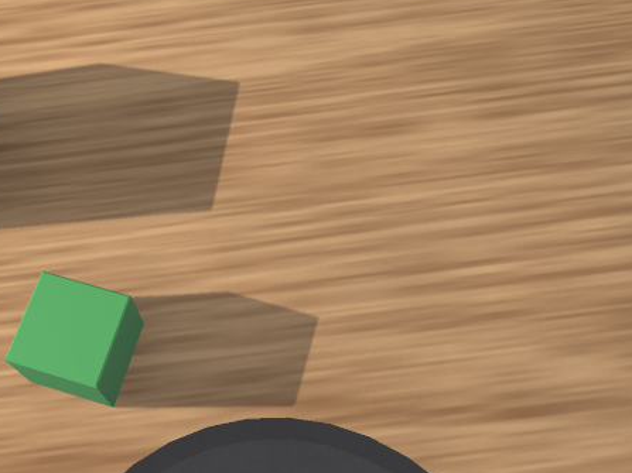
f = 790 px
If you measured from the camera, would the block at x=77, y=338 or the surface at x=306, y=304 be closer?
block at x=77, y=338

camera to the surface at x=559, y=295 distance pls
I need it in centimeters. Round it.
25

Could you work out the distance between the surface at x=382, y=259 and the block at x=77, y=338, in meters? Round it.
0.10

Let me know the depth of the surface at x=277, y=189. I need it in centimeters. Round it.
26

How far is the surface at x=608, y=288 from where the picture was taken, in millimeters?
253

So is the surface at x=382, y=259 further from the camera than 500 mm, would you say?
no

